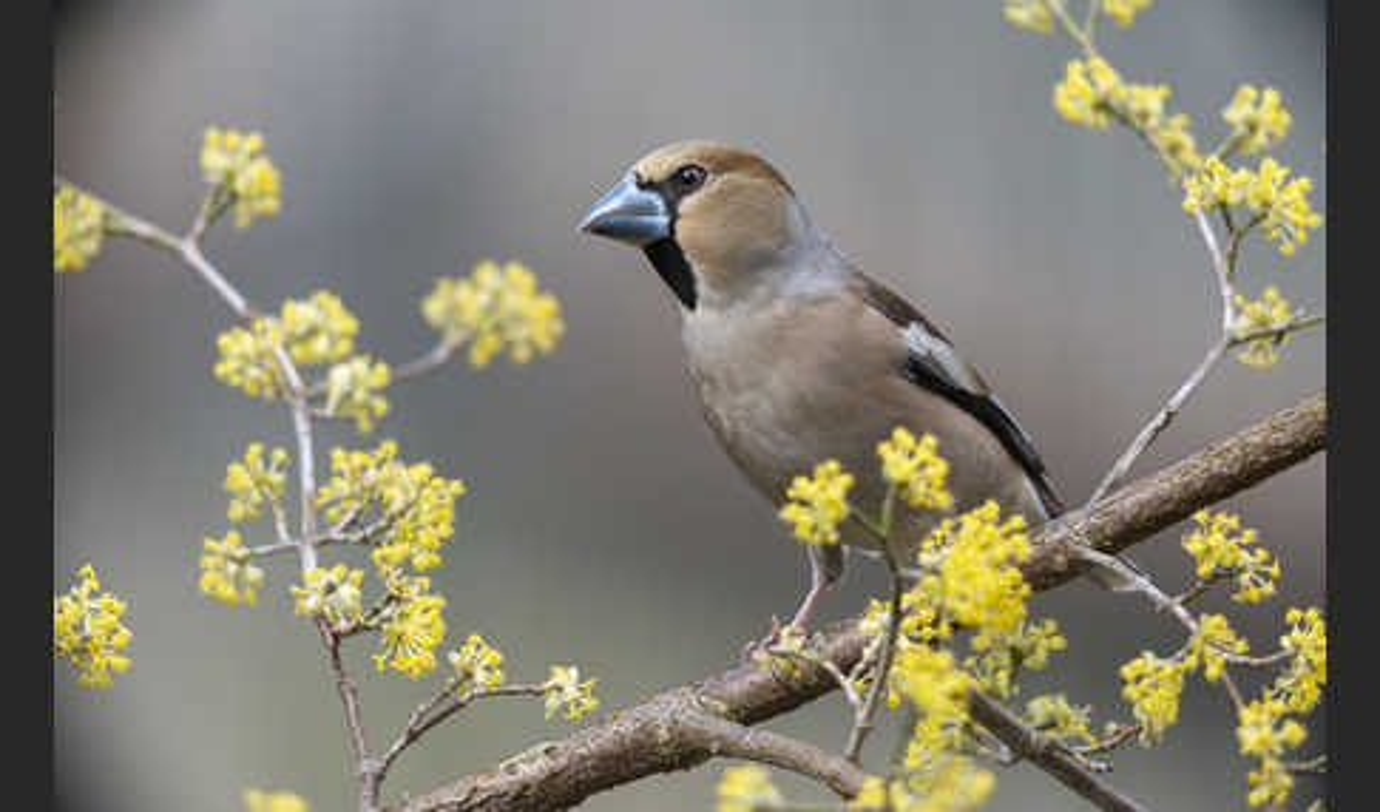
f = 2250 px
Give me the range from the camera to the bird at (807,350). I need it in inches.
It's about 24.7in away.
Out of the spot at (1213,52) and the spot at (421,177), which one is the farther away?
It would be the spot at (421,177).
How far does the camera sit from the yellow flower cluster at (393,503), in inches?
Maybe 19.5in.
